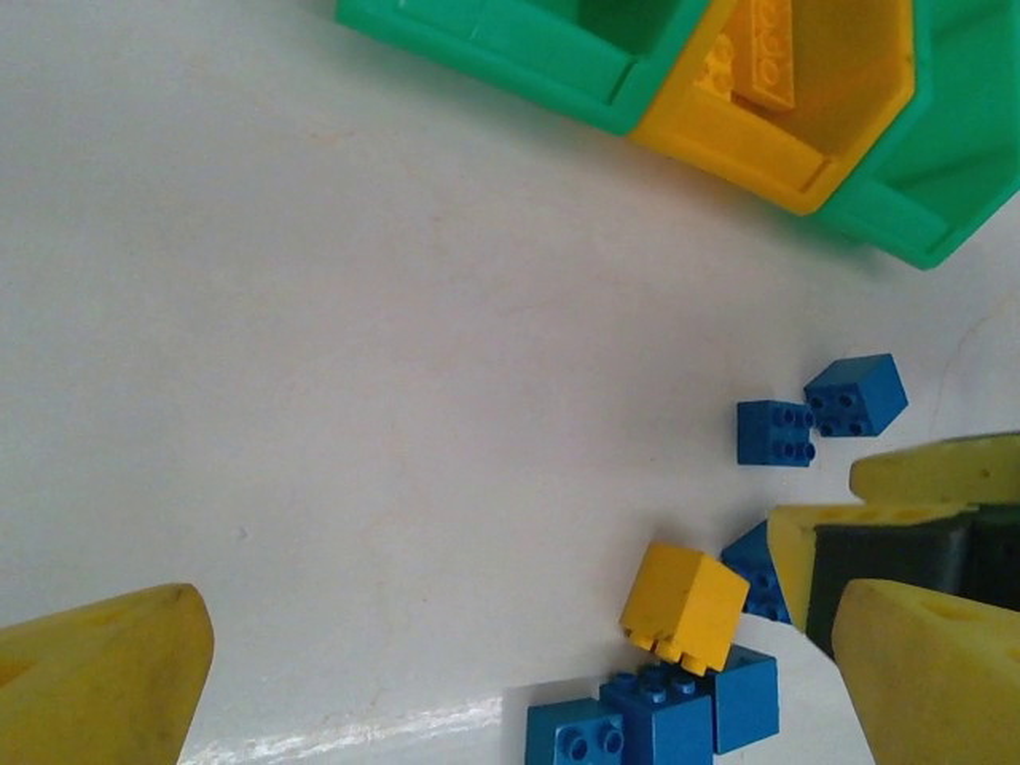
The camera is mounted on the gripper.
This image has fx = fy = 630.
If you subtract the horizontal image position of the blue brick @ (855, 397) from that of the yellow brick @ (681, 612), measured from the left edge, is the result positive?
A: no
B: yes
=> A: no
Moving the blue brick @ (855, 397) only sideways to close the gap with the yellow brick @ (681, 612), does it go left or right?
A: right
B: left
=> B: left
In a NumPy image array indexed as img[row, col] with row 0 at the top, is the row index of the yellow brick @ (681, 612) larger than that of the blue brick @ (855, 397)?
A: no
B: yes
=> B: yes
